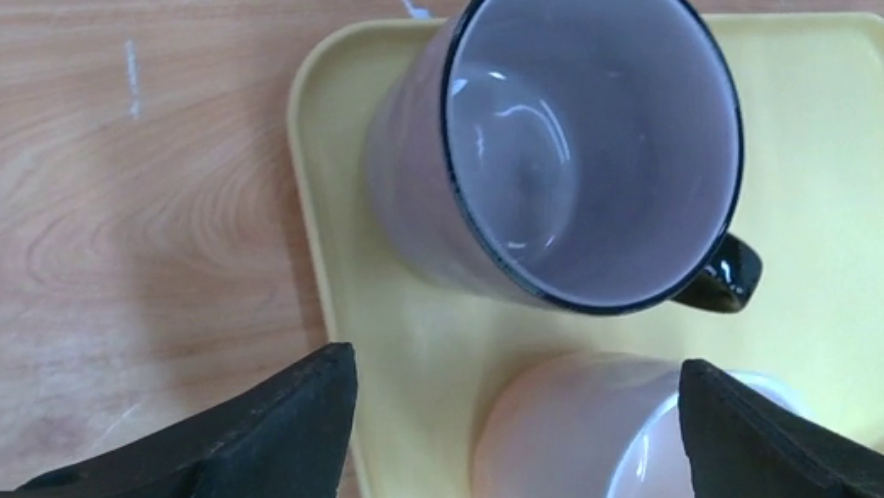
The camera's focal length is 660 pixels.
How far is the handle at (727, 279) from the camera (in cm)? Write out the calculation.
Actual size ≈ 2.4 cm
Endpoints: (704, 309), (752, 250)
Size in the image = √((752 - 704)² + (309 - 250)²) = 76 px
Depth = focal length × actual size / size in the image = 660 × 2.4 / 76 = 20.8 cm
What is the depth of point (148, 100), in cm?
19.3
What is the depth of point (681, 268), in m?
0.174
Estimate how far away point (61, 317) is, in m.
0.184
